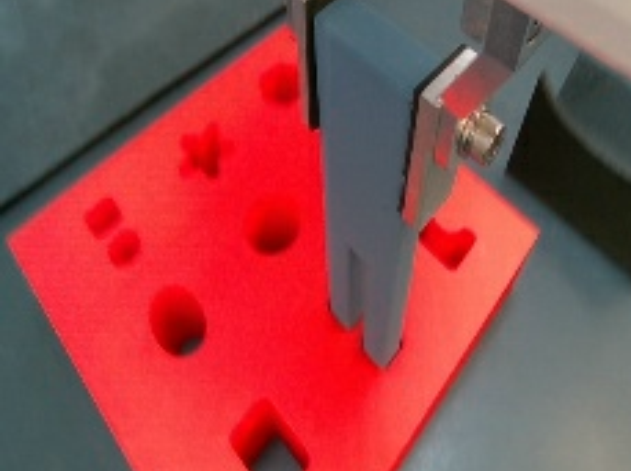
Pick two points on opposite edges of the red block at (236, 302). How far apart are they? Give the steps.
Physical size ≈ 23.3 cm
Endpoints: (79, 182), (411, 436)
Size in pixels = √((411 − 79)² + (436 − 182)²) = 418 px
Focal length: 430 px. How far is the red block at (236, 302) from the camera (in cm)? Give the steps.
Distance from the camera = focal length × physical size ÷ size in pixels = 430 × 23.3 ÷ 418 = 24.0 cm
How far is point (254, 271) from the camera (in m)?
0.248
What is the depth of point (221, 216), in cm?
26.5
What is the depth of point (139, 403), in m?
0.213
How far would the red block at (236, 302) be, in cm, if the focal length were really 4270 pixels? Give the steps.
Distance from the camera = focal length × physical size ÷ size in pixels = 4270 × 23.3 ÷ 418 = 238.0 cm
